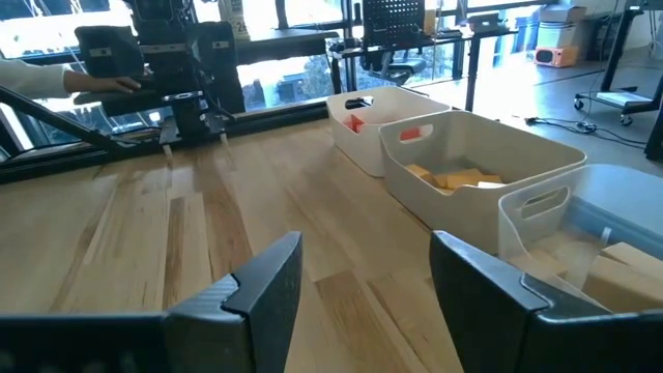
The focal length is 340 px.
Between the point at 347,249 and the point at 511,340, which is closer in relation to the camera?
the point at 511,340

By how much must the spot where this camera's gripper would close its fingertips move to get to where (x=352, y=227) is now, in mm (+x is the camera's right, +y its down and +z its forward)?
(7, 27, 277)

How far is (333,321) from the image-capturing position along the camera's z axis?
27.2cm

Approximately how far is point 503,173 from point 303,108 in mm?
503

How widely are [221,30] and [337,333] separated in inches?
17.67

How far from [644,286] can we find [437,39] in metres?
2.745

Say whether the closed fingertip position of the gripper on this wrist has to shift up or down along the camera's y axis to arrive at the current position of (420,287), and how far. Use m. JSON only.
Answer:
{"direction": "down", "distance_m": 0.070}

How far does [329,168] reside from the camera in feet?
1.756

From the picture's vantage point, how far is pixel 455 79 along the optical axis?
4063mm

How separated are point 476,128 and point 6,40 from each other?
3989mm

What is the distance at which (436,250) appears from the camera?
0.328 ft

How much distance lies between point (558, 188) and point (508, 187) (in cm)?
5.9

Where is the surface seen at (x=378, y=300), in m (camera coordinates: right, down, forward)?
(0.035, 0.097, 0.288)

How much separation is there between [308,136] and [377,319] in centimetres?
46.1

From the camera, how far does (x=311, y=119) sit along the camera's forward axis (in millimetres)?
768

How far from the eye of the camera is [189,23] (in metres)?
0.509

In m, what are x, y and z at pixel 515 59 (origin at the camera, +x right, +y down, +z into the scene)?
(2.694, -1.943, 5.056)

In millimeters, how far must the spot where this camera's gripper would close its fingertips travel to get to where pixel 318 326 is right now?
187

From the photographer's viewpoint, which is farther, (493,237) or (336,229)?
(336,229)

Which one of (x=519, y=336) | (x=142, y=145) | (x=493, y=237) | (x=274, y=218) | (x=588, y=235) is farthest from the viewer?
(x=142, y=145)

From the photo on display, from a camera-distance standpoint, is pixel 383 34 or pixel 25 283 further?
pixel 383 34

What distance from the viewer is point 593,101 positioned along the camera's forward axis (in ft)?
11.125

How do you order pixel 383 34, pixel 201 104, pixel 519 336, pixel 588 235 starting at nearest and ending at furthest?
pixel 519 336 < pixel 588 235 < pixel 201 104 < pixel 383 34

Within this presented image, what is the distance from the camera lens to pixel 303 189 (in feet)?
1.567

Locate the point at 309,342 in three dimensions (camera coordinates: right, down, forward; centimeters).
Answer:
(-2.2, 11.9, 25.7)

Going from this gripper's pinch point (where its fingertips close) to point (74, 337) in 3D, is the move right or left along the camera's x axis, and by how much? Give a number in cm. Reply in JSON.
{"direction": "left", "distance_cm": 3.8}

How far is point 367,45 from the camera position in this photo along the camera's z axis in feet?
7.910
